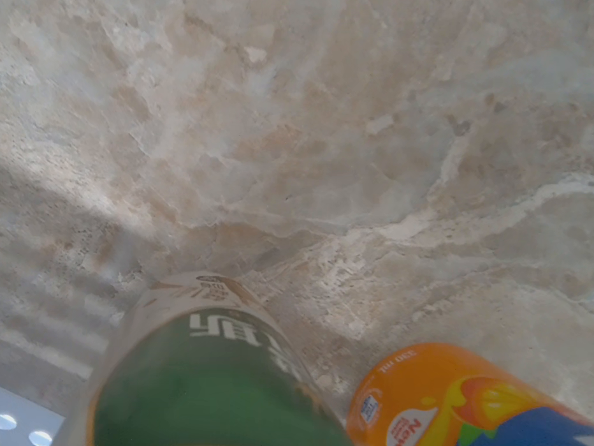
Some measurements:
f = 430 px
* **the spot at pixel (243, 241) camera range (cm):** 18
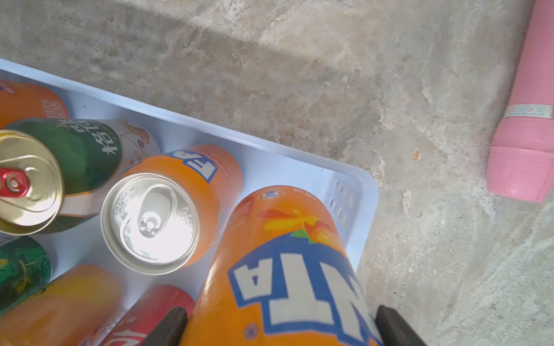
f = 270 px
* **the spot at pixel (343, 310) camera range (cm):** 7
